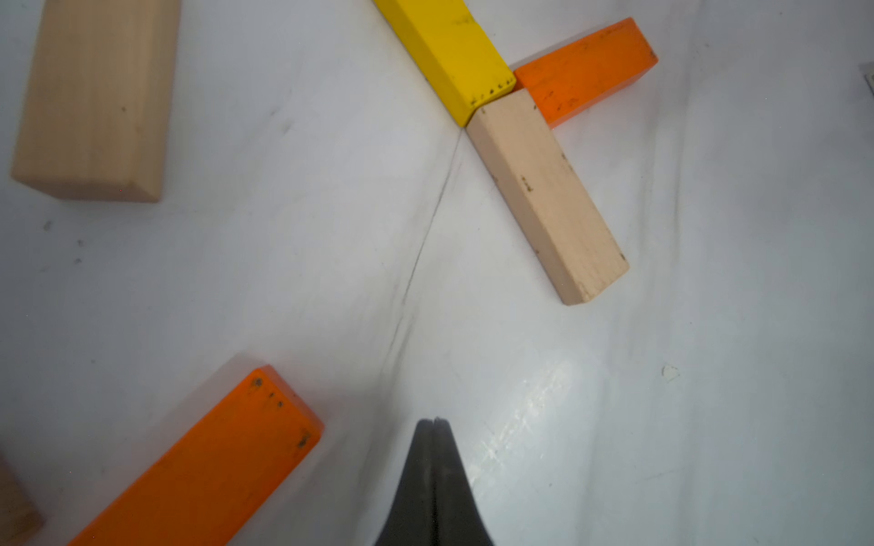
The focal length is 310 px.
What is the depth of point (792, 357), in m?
0.169
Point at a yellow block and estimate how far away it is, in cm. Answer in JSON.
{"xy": [450, 48], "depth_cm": 13.0}
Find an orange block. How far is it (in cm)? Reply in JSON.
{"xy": [578, 74], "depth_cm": 14.8}
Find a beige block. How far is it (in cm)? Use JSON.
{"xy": [547, 198], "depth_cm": 12.9}
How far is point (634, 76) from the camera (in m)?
0.161
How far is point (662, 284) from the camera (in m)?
0.155
